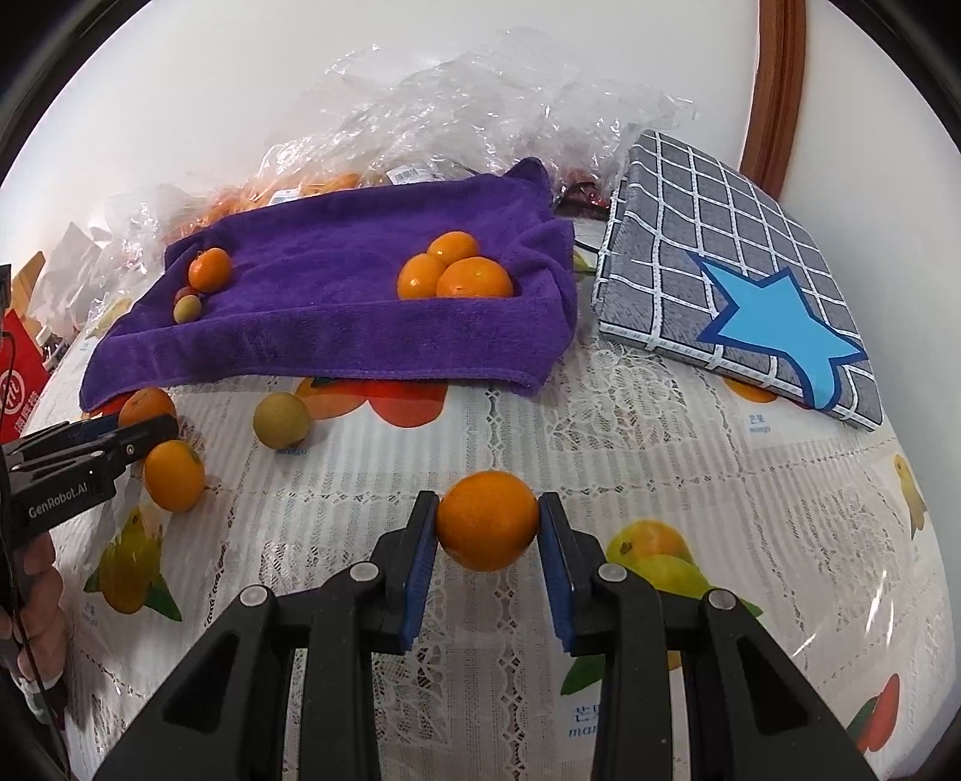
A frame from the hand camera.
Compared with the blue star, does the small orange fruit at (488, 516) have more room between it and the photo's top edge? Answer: yes
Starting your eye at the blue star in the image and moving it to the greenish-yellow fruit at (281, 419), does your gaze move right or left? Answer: left
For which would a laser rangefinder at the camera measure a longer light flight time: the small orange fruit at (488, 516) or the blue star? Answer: the blue star
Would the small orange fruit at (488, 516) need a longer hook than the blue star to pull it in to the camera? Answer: no
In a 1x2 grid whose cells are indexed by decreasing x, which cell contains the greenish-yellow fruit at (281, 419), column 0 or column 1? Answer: column 1
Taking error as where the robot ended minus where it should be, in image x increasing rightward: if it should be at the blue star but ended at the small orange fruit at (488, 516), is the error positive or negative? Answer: negative
